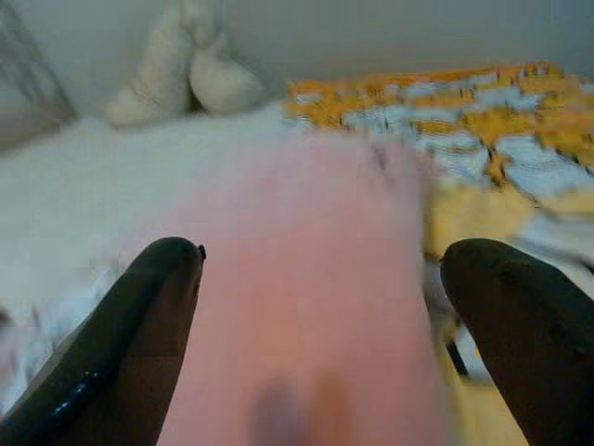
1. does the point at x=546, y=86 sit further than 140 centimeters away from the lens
no
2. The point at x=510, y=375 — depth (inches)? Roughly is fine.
3
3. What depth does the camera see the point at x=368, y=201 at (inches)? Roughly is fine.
9
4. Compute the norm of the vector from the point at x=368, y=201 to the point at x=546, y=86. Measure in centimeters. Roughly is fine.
87
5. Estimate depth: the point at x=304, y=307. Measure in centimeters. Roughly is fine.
16
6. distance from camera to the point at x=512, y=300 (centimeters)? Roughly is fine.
7
